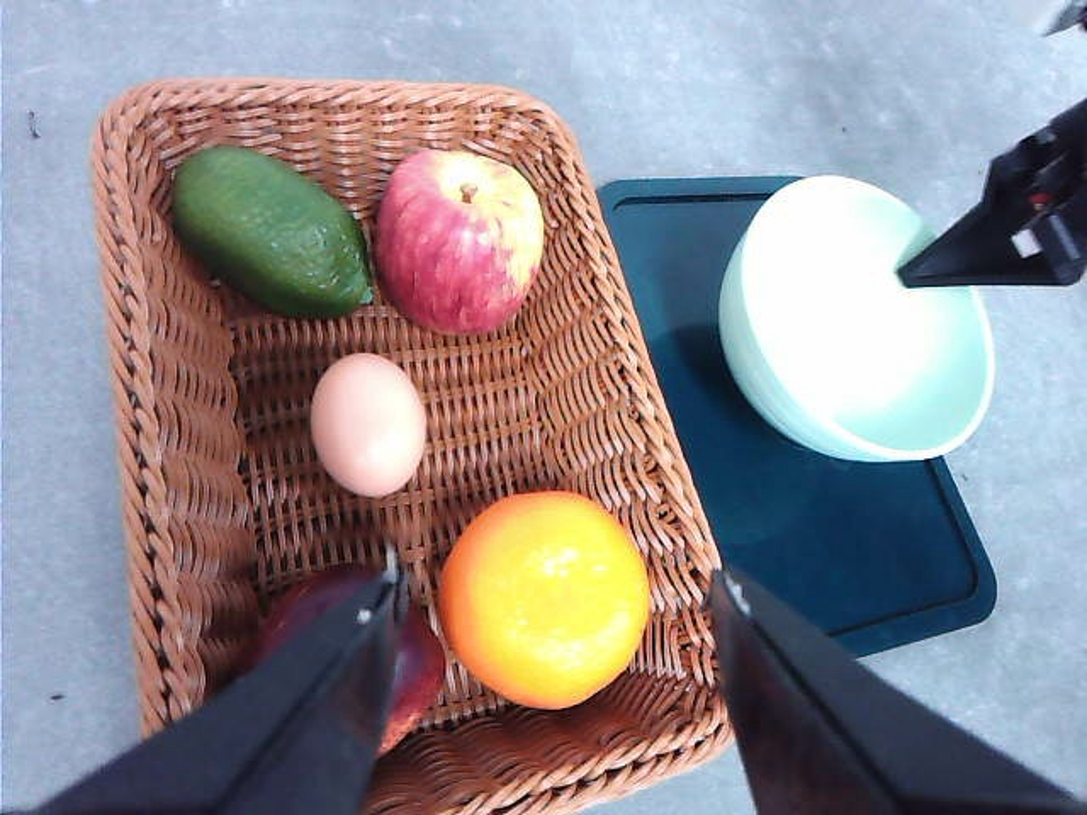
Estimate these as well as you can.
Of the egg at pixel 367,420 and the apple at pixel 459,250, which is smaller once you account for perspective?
the egg

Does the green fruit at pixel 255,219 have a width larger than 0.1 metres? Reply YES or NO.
NO

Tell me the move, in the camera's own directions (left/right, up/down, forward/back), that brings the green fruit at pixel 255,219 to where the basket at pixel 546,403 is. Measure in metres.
right by 0.109 metres / down by 0.070 metres / forward by 0.061 metres

